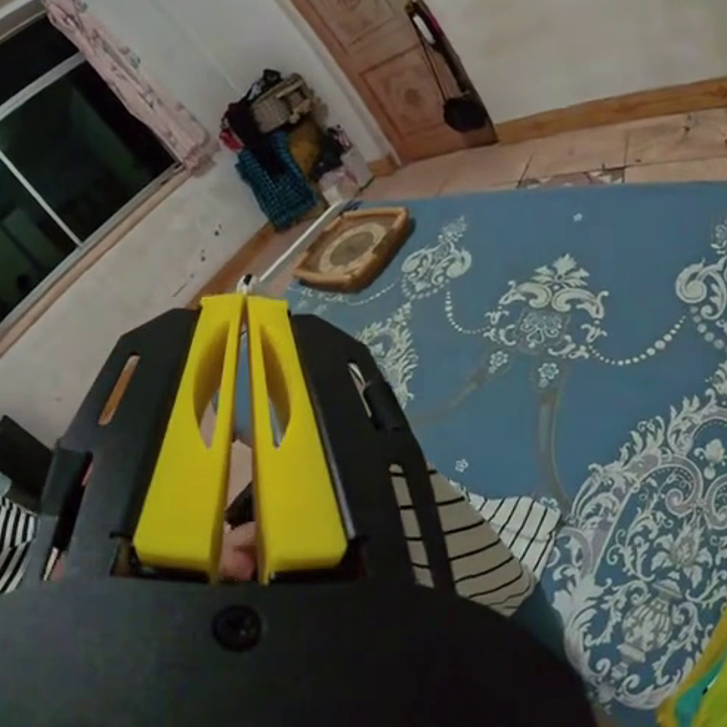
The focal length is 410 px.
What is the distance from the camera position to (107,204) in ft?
12.112

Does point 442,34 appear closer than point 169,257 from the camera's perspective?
Yes

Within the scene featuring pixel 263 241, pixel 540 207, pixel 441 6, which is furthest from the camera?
pixel 263 241

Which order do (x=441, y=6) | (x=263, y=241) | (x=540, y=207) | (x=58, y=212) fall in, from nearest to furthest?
(x=540, y=207), (x=441, y=6), (x=58, y=212), (x=263, y=241)

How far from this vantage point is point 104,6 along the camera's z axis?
108.38 inches

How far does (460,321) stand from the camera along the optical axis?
1.294m

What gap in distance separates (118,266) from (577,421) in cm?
426.5

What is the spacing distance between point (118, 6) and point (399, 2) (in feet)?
10.304

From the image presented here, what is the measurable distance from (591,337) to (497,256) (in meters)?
0.501

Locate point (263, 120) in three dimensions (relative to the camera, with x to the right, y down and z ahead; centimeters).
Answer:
(-90.1, -245.8, 363.5)

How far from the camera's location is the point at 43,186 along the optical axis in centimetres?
315.6

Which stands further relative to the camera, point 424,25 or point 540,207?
point 424,25

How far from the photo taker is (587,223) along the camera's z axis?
1242 millimetres

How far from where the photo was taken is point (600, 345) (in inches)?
38.64

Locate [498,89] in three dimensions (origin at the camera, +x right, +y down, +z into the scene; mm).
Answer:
(1259, -2149, 2936)

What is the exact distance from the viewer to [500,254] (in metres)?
1.388

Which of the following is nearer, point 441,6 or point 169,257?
point 441,6

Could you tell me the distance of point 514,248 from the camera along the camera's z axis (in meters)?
1.366

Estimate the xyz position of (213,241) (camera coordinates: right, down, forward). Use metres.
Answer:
(-1.696, -1.407, 4.389)

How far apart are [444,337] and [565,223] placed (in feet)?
1.887

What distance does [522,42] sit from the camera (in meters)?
2.494

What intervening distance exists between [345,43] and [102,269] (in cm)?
339.7

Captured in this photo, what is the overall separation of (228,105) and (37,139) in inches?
89.25
